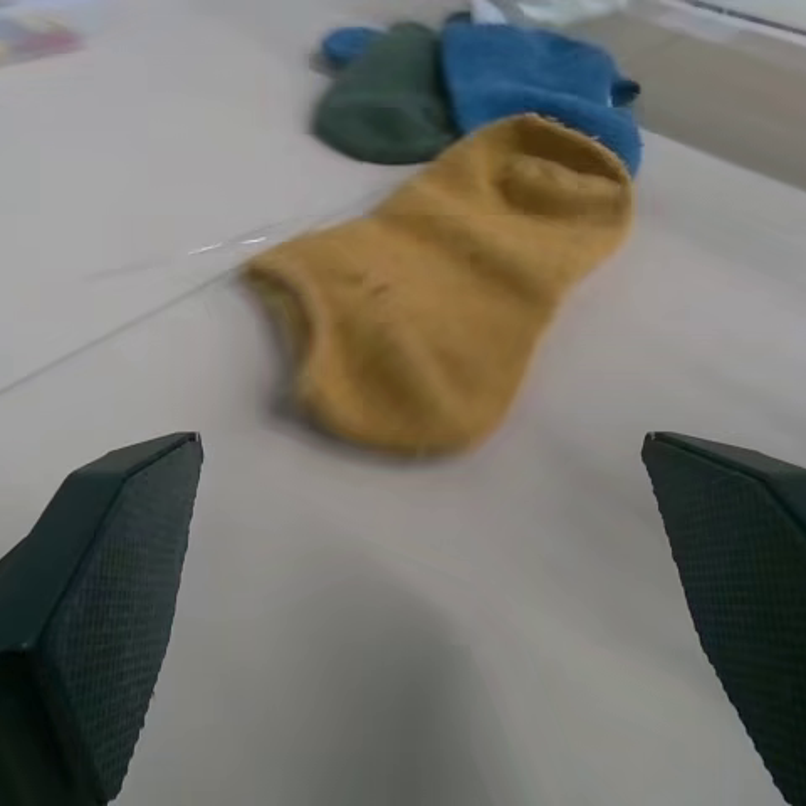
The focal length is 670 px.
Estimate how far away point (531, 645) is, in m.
0.13
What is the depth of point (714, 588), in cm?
8.2
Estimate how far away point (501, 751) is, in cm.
11.4
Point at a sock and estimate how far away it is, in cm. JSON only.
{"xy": [417, 306], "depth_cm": 20.0}
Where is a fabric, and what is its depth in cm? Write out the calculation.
Pixel: (506, 71)
Endpoints: (443, 66), (628, 111)
Size in pixels = √((628 − 443)² + (111 − 66)²) = 190 px
True size ≈ 8.7 cm
Depth = focal length × true size ÷ size in pixels = 670 × 8.7 ÷ 190 = 30.7 cm
